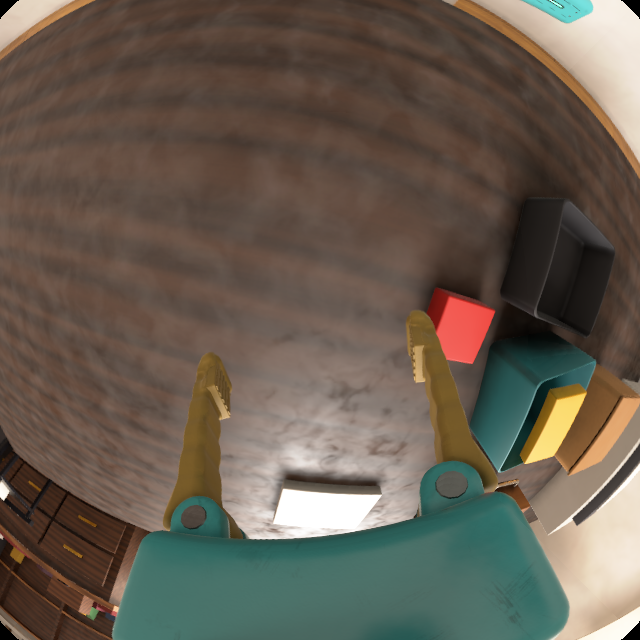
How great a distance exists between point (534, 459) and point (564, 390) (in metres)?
0.10

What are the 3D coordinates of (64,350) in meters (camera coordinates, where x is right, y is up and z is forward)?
(-0.355, -0.042, 0.244)

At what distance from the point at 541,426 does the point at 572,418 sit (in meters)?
0.04

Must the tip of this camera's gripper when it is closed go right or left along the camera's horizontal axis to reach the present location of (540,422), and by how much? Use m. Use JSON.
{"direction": "right", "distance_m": 0.237}

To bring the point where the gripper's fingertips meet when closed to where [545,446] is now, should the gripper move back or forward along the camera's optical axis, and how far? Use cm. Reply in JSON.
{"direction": "forward", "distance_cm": 2.2}

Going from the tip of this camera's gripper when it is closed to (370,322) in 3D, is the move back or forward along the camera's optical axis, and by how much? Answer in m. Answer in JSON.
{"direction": "forward", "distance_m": 0.072}

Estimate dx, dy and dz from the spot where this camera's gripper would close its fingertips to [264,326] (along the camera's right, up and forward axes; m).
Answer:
(-0.048, 0.016, 0.069)

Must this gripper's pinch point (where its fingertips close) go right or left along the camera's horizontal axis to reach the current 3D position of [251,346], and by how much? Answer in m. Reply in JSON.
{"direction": "left", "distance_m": 0.063}

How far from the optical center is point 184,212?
201mm

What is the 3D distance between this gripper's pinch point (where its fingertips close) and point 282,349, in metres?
0.09

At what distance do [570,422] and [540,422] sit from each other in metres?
0.04

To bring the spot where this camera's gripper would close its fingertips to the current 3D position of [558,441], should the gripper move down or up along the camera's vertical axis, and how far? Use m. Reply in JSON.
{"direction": "down", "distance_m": 0.118}

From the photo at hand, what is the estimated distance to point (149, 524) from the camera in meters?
0.42

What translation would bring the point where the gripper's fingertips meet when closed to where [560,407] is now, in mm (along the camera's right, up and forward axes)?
(245, -65, 2)

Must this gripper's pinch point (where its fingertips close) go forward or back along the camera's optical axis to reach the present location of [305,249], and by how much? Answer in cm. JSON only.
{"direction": "forward", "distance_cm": 4.5}

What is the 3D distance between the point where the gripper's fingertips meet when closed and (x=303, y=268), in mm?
85

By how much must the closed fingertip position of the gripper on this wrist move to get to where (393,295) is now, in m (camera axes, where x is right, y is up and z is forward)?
(0.072, 0.045, 0.063)

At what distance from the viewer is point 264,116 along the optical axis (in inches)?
6.89

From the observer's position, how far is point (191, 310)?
235 mm

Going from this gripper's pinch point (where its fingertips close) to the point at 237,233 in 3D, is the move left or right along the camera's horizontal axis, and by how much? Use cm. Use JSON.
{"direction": "left", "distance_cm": 6.7}
